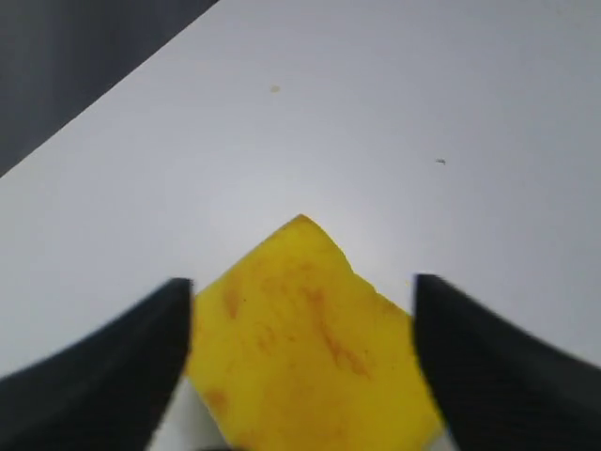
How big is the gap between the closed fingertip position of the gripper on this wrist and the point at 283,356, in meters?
0.11

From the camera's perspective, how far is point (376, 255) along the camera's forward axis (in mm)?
303

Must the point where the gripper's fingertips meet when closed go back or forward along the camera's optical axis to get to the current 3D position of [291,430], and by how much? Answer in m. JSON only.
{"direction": "forward", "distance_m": 0.083}

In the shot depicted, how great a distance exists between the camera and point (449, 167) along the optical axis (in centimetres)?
33.0

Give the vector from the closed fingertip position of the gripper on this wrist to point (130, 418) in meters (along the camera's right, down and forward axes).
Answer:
(-0.032, 0.006, -0.037)

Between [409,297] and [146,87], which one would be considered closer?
[409,297]

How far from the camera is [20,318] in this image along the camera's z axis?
0.31 m

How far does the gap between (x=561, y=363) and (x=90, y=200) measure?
0.35m

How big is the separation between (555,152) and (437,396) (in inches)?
10.81

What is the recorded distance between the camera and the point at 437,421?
199mm

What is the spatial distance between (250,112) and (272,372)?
0.23m

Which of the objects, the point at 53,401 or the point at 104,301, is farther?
the point at 104,301

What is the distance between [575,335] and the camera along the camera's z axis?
0.26m

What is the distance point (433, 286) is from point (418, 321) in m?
0.01

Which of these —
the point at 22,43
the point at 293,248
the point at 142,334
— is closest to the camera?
the point at 142,334

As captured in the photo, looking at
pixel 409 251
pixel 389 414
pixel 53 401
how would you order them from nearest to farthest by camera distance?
pixel 53 401 → pixel 389 414 → pixel 409 251

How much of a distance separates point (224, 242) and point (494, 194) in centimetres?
18.7

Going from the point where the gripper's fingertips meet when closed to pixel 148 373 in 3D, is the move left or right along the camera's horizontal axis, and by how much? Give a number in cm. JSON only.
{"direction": "left", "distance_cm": 3.1}

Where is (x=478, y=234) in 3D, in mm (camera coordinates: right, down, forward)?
(116, 20, 301)

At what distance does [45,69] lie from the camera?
2.531 ft

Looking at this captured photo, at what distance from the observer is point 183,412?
26.6 cm

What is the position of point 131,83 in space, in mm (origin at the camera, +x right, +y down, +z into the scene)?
(-153, -111, 426)

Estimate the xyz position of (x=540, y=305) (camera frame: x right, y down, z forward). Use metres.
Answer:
(0.141, 0.059, 0.273)

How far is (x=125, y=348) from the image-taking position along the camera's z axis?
0.08 meters

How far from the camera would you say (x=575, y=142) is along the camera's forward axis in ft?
1.08

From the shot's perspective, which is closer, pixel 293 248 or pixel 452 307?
pixel 452 307

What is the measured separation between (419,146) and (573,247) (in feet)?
0.39
